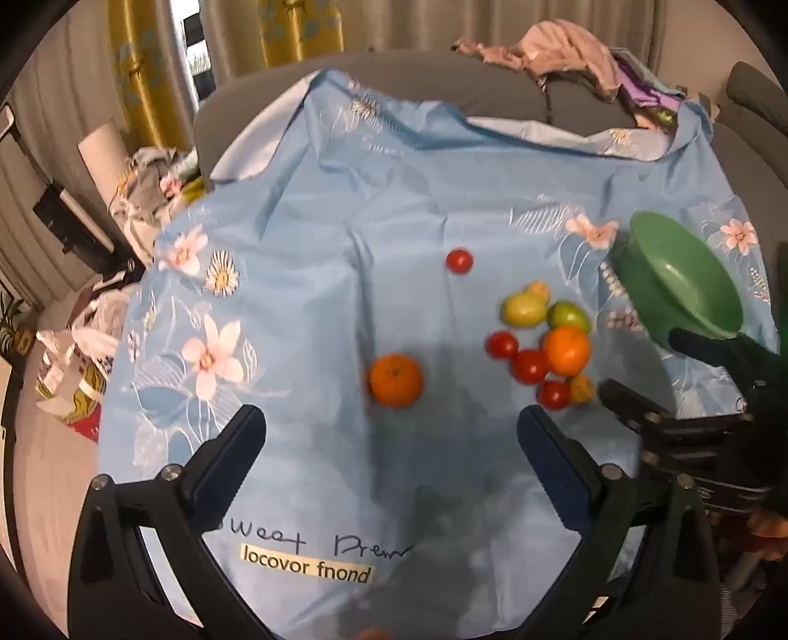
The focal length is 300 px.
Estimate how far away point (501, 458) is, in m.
0.199
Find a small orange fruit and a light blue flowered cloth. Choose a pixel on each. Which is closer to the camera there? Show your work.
Small orange fruit: pixel (395, 374), depth ≈ 21.7 cm
Light blue flowered cloth: pixel (414, 523), depth ≈ 16.8 cm
Depths: 16.8 < 21.7
Answer: light blue flowered cloth
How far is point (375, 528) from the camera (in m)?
0.172
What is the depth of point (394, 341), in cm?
27.0
